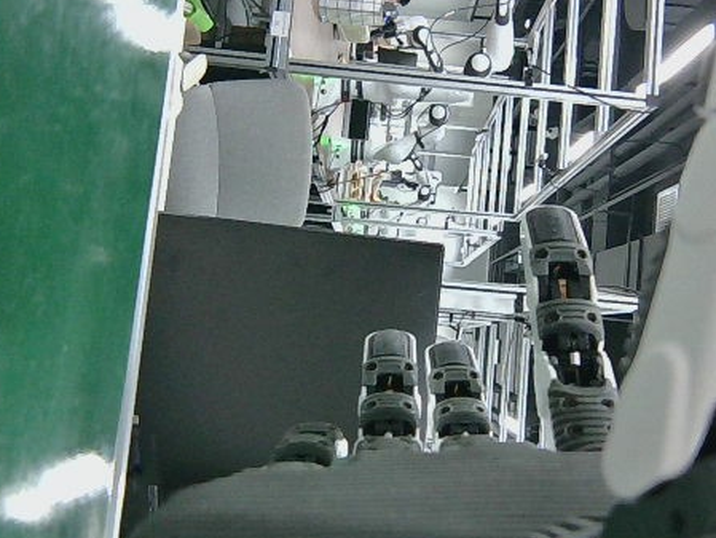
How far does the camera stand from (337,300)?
22.85 inches

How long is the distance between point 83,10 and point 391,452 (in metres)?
0.145

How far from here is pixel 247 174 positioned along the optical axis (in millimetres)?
1977

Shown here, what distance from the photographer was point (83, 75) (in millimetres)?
213

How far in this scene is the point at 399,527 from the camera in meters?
0.143

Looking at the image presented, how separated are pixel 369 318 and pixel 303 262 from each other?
0.219 feet

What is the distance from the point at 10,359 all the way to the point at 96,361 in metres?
0.059

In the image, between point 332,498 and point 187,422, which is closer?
point 332,498

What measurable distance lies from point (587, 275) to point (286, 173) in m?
1.869

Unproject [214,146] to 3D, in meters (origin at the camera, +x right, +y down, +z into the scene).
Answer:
(-0.364, -0.314, 1.916)

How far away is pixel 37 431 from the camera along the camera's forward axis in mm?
206

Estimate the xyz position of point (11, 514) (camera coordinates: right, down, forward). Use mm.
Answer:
(-88, 63, 196)

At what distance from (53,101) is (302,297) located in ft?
1.299

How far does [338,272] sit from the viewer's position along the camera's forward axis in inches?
22.66

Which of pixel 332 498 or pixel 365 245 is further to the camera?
pixel 365 245

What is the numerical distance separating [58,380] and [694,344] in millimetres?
170

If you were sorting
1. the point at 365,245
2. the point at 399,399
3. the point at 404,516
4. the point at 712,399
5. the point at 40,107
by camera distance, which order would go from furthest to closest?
the point at 365,245, the point at 399,399, the point at 40,107, the point at 404,516, the point at 712,399

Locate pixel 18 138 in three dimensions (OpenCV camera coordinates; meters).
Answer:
(-0.080, -0.031, 0.180)

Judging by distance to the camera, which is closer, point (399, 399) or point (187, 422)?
point (399, 399)

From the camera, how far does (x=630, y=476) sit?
0.433 ft

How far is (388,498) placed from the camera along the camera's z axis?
155 mm

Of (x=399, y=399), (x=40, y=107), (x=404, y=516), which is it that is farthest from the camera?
(x=399, y=399)

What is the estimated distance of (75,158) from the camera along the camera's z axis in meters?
0.213
